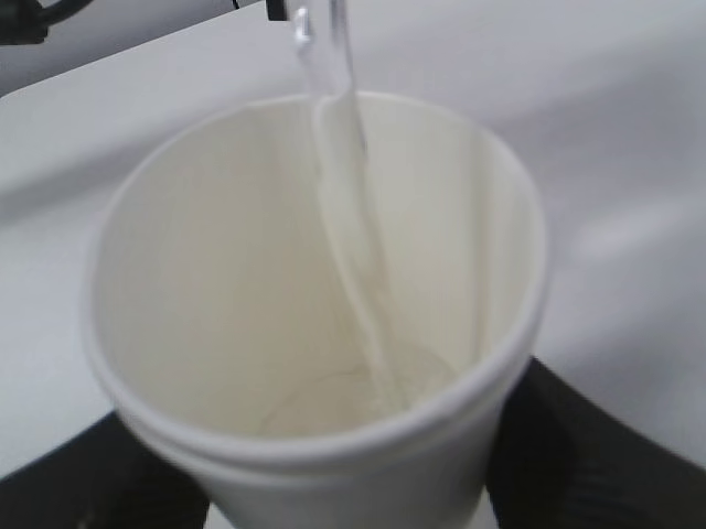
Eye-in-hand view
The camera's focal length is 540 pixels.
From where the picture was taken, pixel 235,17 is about 63.9cm away.
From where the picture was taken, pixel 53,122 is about 53.4cm away.
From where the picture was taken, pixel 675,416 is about 18.1cm away.
